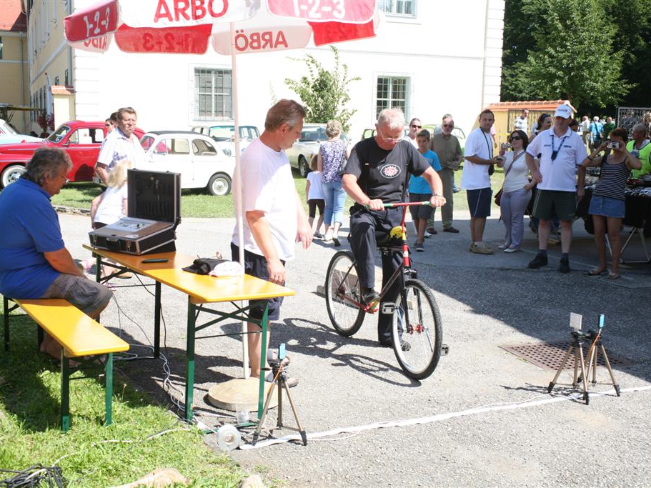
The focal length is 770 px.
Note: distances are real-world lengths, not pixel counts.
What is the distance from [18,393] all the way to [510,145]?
8808mm

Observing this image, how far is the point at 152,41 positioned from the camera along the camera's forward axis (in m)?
6.73

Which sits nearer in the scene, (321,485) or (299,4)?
(321,485)

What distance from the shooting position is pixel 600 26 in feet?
148

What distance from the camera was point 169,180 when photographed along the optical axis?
19.7 feet

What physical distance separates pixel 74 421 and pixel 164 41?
3.51 m

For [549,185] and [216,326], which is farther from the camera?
[549,185]

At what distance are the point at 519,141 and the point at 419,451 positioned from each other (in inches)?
307

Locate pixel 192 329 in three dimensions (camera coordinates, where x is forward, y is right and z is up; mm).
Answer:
(4628, -805, -520)

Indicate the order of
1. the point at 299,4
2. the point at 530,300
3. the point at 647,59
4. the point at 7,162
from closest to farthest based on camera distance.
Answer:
1. the point at 299,4
2. the point at 530,300
3. the point at 7,162
4. the point at 647,59

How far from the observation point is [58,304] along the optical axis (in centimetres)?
527

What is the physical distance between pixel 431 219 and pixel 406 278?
739 centimetres

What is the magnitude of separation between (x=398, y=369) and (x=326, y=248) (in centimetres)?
551

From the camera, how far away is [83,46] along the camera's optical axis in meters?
6.53

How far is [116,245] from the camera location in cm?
584

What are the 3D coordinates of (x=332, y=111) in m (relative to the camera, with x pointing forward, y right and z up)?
(26.58, 0.25, 4.62)

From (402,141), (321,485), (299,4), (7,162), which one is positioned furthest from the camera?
(7,162)

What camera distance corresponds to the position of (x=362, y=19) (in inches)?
212

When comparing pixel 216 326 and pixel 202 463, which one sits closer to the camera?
pixel 202 463

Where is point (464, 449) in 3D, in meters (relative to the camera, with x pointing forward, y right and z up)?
(4.56, 0.82, -1.22)

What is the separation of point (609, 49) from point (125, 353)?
44235mm

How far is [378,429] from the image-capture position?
190 inches

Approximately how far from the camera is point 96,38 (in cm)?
628
